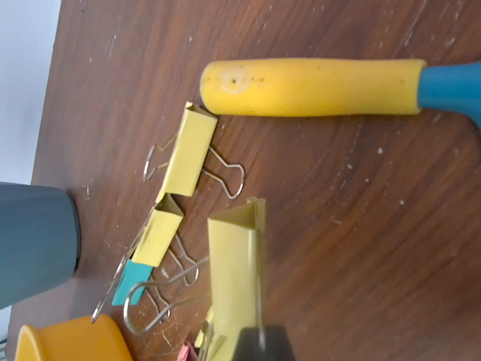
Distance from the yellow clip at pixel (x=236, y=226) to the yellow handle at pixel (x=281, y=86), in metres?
0.056
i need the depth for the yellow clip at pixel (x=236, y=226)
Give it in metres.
0.111
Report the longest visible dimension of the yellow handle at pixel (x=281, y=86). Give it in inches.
3.7
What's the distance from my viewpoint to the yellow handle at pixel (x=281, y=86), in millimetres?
123
